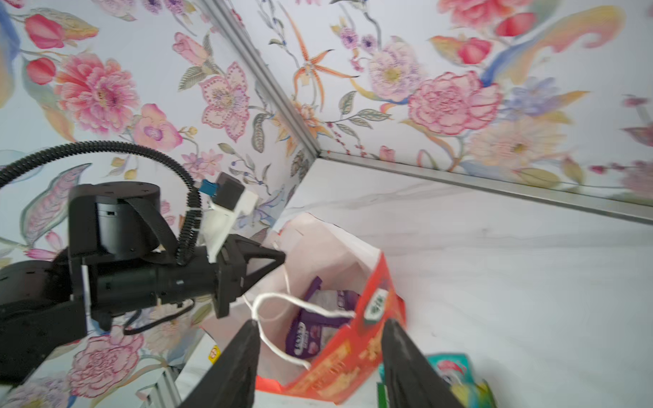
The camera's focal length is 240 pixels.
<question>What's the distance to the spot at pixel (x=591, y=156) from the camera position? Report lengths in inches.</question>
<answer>around 15.0 inches</answer>
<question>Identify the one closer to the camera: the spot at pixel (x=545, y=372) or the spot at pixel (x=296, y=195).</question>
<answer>the spot at pixel (x=545, y=372)</answer>
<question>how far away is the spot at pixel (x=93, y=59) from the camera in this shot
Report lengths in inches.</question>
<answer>around 16.4 inches</answer>
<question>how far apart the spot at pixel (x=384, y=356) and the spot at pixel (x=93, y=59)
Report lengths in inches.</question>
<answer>around 24.6 inches</answer>
